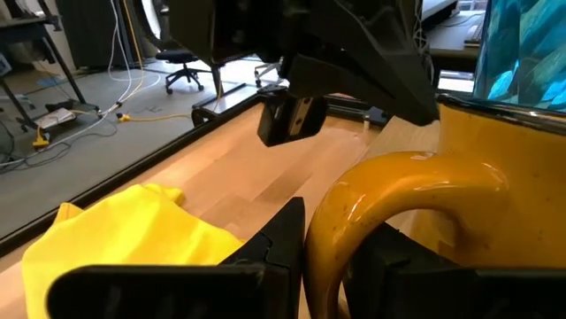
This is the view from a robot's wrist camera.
The spot at (x=77, y=54) is at a depth of 4.38 m.
Between the spot at (x=430, y=114) and the spot at (x=455, y=182), the one lying at greater depth is the spot at (x=430, y=114).
Looking at the spot at (x=57, y=23) and the spot at (x=213, y=16), the camera sits closer to the spot at (x=213, y=16).
The z-distance from the camera to the spot at (x=126, y=155) is 2.50 m.
Relative to the camera, the spot at (x=97, y=94) sits at a depth of 3.96 m.
The vector from the spot at (x=430, y=114) to the spot at (x=126, y=155) has a length of 2.78 m.
